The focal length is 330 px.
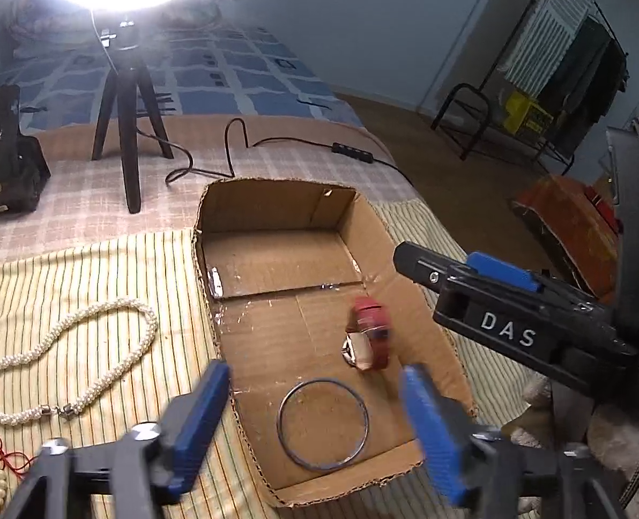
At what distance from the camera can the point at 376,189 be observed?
18.62 inches

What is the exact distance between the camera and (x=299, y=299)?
29.5cm

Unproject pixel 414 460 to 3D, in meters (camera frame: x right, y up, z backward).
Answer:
(0.064, -0.131, -0.182)

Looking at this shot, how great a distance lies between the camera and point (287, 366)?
25.0 centimetres

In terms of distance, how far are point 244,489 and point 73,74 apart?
84.8cm

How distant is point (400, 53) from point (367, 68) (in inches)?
8.87

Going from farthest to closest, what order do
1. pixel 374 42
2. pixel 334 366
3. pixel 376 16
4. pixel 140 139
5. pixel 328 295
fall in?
pixel 374 42, pixel 376 16, pixel 140 139, pixel 328 295, pixel 334 366

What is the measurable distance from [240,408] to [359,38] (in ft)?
5.93

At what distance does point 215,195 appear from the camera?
0.28 meters

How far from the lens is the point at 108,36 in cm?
21.1

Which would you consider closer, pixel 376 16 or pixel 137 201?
pixel 137 201

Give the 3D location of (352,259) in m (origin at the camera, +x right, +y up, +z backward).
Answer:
(0.035, 0.001, -0.348)

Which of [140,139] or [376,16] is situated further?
[376,16]

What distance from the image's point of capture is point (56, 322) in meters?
0.20

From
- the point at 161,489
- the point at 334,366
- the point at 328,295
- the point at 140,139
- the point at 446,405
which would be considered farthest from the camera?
the point at 140,139

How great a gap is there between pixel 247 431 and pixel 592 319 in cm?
21.3

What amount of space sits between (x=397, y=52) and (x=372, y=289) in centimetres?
179.0

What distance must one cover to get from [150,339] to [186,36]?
39.22 inches

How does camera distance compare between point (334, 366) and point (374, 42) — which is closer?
point (334, 366)

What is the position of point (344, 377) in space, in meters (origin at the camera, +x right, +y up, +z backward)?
(0.021, -0.096, -0.259)

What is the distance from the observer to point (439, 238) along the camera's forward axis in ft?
1.42

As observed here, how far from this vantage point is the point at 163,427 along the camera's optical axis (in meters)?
0.07

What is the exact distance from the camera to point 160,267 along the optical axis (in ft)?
0.90
